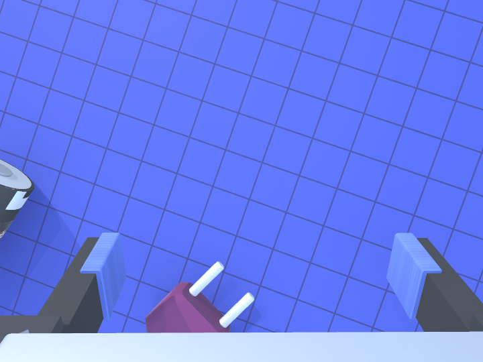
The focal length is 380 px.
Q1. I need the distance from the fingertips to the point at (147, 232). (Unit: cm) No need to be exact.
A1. 6

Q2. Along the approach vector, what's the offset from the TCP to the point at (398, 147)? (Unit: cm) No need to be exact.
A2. 4

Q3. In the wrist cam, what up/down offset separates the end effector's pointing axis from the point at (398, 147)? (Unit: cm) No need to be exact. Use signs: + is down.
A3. -3

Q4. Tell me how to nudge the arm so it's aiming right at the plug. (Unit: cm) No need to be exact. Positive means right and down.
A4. [-3, 2]

